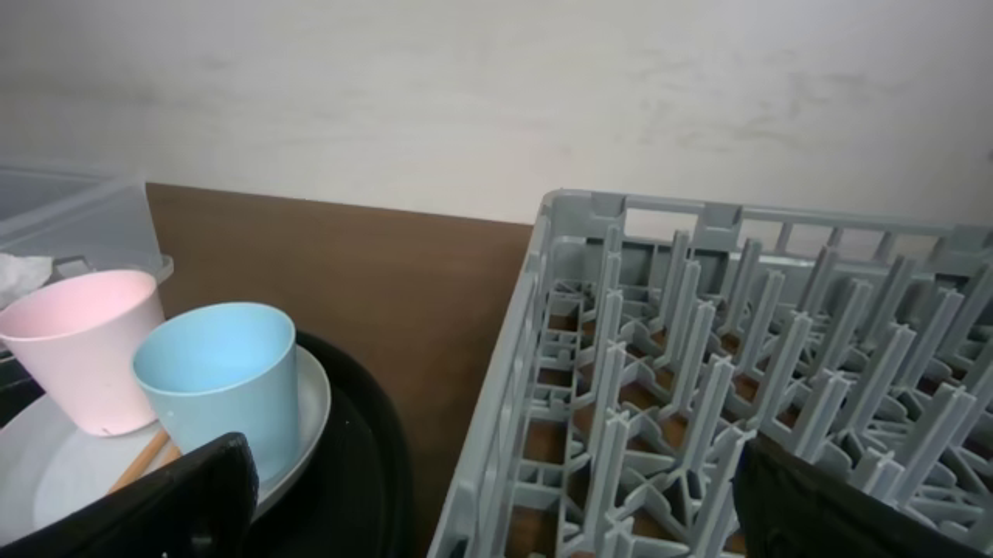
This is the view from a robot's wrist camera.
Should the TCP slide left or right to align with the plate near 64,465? For the plate near 64,465, it's left.
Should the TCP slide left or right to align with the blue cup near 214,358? For the blue cup near 214,358, it's left.
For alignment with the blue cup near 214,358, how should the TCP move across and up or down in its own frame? Move the gripper 161 mm left and 91 mm down.
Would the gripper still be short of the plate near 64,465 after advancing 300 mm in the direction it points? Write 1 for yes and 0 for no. 0
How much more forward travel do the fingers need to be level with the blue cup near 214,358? 170 mm more.
